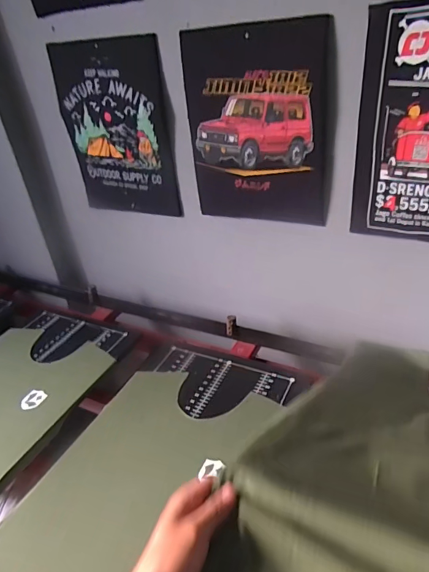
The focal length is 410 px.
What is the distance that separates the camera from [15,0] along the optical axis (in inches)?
38.42

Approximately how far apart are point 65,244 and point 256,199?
72.4 centimetres

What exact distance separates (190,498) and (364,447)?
0.23 m

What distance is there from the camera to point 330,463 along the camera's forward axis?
47.7cm

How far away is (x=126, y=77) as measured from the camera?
0.91 metres

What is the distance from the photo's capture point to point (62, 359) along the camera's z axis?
3.500 feet

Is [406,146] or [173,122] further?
[173,122]

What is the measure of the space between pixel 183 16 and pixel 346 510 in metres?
0.88

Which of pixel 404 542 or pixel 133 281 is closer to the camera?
pixel 404 542

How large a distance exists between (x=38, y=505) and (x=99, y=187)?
0.77m

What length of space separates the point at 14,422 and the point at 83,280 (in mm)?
595

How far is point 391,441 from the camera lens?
0.54m

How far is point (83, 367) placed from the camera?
3.349ft

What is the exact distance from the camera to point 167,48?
84.9 cm

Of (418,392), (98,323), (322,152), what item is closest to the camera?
(418,392)

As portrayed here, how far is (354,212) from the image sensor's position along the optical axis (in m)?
0.84

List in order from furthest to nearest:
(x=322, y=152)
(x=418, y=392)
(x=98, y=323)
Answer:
(x=98, y=323), (x=322, y=152), (x=418, y=392)

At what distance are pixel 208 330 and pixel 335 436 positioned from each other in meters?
0.62

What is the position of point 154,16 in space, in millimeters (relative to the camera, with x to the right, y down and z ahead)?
(-120, -541, 825)

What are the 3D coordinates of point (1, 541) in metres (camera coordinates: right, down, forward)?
(-0.353, 0.424, 0.683)

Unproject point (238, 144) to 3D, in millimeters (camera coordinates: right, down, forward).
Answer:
(51, -300, 869)

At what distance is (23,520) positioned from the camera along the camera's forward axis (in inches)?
27.92
